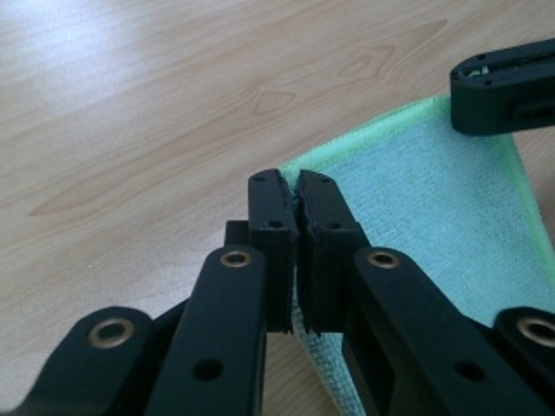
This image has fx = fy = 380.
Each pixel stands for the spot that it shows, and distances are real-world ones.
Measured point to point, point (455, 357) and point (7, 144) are 8.1 inches apart.
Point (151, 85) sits 8.4 inches from the camera.
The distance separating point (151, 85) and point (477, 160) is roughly 6.8 inches.
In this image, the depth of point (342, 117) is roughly 9.0 inches.
